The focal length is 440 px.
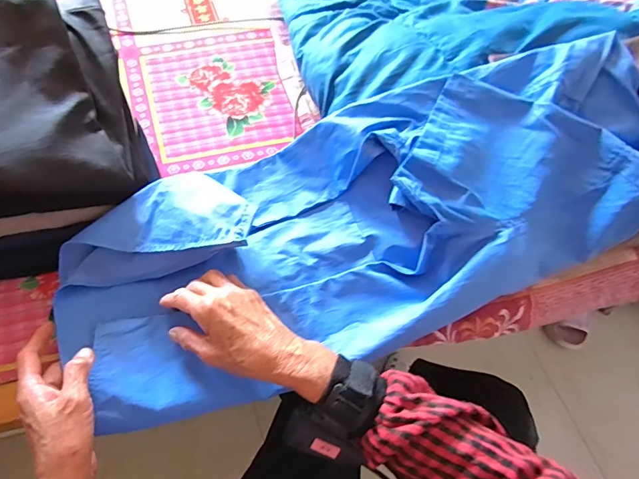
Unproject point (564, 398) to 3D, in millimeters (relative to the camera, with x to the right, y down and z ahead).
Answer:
(629, 425, 1225)

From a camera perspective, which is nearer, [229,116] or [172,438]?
[229,116]

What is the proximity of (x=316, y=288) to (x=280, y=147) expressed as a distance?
0.225 meters

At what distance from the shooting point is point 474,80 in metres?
0.559

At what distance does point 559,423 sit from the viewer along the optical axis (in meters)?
1.192

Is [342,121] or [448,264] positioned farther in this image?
[342,121]

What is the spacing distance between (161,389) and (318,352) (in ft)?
0.540

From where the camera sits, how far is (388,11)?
737 mm

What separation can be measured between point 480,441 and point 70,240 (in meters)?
0.431

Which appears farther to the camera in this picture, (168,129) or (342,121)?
(168,129)

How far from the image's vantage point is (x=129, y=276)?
0.452 metres

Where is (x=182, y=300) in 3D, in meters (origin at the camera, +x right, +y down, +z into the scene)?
(-0.132, 0.059, 0.399)

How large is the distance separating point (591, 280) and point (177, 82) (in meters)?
0.602

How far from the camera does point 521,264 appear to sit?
510 mm

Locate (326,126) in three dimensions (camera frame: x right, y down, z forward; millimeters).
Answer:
(3, -135, 564)

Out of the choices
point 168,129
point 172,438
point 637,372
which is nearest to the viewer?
point 168,129

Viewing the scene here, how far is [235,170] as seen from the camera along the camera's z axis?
0.573m

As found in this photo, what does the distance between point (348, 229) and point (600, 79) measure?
0.319 m

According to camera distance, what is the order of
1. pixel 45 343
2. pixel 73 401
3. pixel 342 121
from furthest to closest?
pixel 342 121
pixel 45 343
pixel 73 401

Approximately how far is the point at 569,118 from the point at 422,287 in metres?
0.239

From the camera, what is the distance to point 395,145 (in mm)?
529

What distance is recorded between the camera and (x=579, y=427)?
119.5cm

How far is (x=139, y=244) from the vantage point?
444 millimetres
